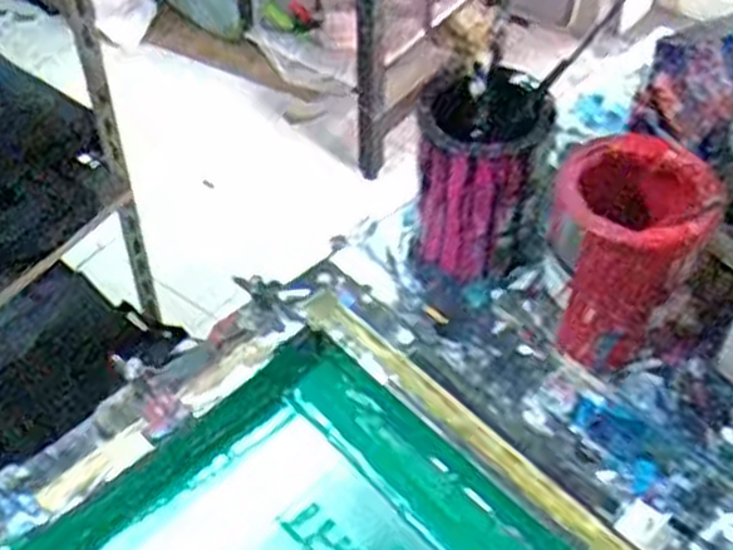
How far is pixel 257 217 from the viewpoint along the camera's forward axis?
216.1 centimetres

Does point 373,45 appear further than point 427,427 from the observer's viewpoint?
Yes

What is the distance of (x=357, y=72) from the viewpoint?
1921 millimetres

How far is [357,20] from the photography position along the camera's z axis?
1.84m

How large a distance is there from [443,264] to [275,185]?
1349 mm

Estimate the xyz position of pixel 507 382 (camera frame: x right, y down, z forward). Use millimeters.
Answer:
(112, 85, 786)

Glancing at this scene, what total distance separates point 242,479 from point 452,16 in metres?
1.69

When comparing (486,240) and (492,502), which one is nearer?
(492,502)

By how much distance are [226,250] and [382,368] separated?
145.2 cm

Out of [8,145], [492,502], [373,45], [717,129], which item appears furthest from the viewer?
[373,45]

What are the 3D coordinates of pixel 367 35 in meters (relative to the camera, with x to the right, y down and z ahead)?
(0.001, -0.454, 1.880)

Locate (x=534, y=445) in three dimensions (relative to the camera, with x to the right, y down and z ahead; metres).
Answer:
(0.126, 0.128, 0.749)

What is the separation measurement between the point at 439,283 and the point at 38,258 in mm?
814

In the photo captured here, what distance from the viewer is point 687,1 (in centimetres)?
257.7

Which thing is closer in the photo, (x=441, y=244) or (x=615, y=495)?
(x=615, y=495)

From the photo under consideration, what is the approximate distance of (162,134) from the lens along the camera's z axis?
2.11m

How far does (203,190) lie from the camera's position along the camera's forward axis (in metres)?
2.15

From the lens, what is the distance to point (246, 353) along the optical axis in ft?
2.46

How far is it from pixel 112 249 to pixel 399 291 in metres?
1.26

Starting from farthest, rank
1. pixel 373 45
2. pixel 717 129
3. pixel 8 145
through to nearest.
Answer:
pixel 373 45, pixel 8 145, pixel 717 129

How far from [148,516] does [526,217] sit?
37.7cm

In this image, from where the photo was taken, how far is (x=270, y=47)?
2.05 metres

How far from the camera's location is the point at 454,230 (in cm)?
82.5
